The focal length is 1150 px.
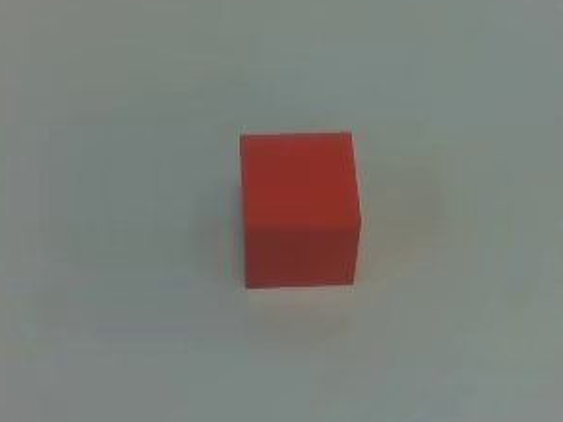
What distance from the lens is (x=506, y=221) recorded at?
0.429m

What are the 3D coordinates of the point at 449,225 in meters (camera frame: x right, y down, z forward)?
(0.063, 0.005, 0.428)

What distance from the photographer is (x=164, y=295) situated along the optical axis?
409 mm

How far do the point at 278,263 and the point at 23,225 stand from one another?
3.91 inches

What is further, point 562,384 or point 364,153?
point 364,153

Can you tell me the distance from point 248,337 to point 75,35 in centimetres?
16.5

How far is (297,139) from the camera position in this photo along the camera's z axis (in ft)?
1.296

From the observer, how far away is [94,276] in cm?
41.4

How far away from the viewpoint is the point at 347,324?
40.2 cm

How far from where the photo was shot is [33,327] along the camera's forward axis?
40.1 cm

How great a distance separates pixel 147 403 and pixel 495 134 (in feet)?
0.574

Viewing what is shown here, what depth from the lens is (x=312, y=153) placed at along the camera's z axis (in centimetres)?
39.1

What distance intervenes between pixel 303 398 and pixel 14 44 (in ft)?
0.663

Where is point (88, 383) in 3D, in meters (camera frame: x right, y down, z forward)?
(-0.065, 0.058, 0.388)

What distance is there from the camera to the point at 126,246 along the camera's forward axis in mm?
422

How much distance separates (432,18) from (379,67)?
38 mm

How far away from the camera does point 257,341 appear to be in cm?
39.8

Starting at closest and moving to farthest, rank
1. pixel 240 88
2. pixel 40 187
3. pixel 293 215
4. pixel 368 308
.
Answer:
pixel 293 215
pixel 368 308
pixel 40 187
pixel 240 88

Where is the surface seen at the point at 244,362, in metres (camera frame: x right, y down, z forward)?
(-0.013, 0.052, 0.393)

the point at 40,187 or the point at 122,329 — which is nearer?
the point at 122,329

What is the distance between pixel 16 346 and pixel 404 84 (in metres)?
0.186

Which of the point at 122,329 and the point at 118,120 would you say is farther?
the point at 118,120

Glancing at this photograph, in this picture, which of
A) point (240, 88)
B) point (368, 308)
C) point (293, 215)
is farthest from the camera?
point (240, 88)
